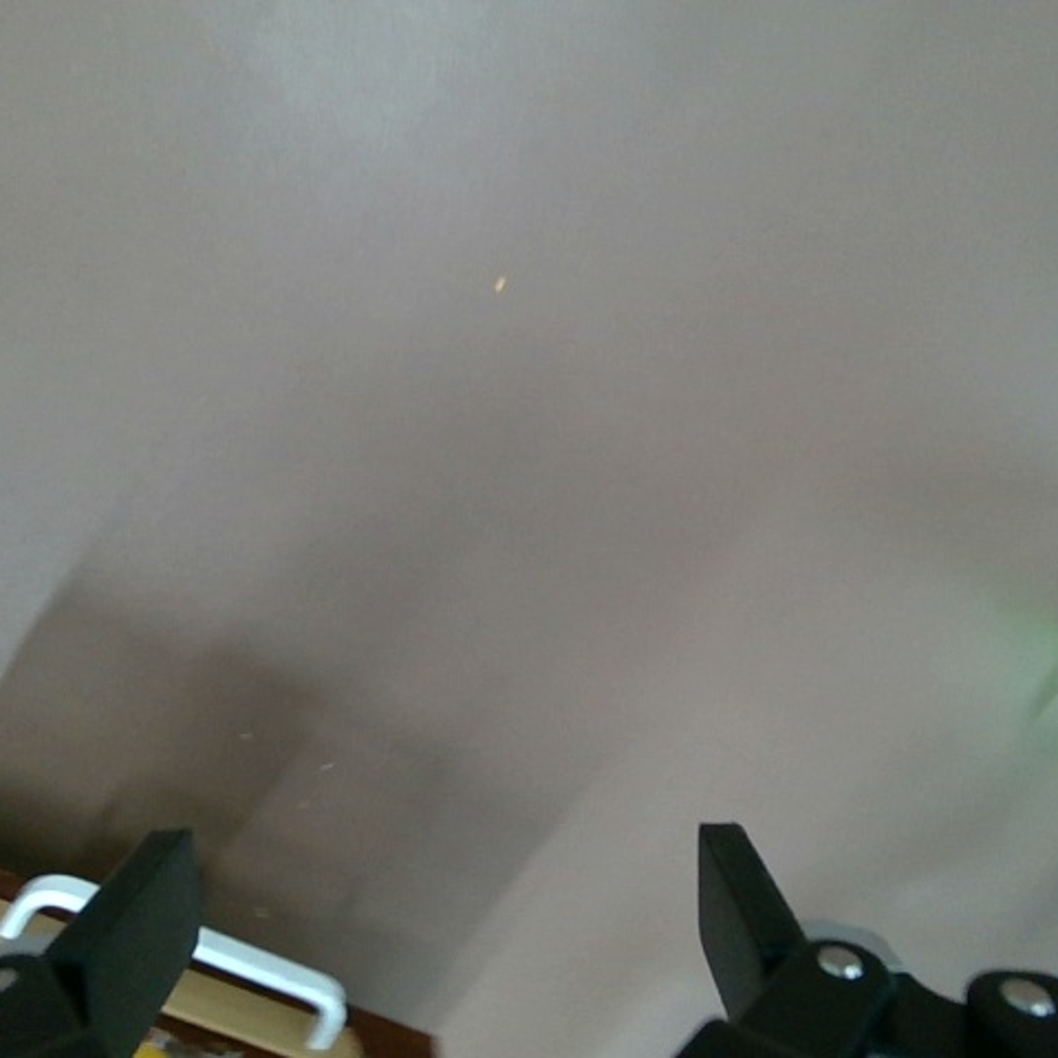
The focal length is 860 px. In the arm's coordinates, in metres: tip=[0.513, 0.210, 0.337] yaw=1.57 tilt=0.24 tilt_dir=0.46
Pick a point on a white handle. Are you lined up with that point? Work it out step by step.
White handle: pixel (51, 891)
Where the gripper would land: (415, 447)
Error right in the image ~ -0.174 m
Error up in the image ~ -0.164 m
Image right, in the arm's axes = (cos(yaw), sin(yaw)) = (cos(1.57), sin(1.57)) = (0.001, 1.000)
Image up, in the arm's axes = (-sin(yaw), cos(yaw)) = (-1.000, 0.001)
Move = error right * image right + error up * image up = -0.174 * (0.001, 1.000) + (-0.164) * (-1.000, 0.001) = (0.164, -0.174) m
New position = tip + move = (0.513, 0.210) + (0.164, -0.174) = (0.677, 0.036) m
Distance to move = sqrt(0.164**2 + (-0.174)**2) = 0.239 m
Lined up (within 0.02 m)? 0.239 >= 0.02, so no
